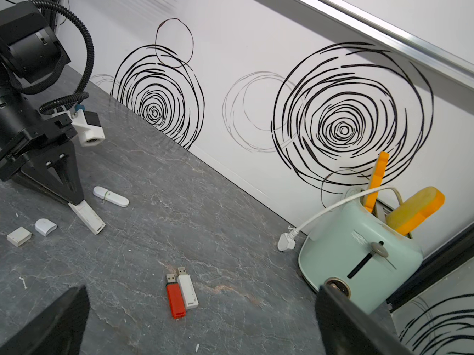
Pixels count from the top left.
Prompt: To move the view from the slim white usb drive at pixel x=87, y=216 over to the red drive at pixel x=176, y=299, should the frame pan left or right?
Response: right

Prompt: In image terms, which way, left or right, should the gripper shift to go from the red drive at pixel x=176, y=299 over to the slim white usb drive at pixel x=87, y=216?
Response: left

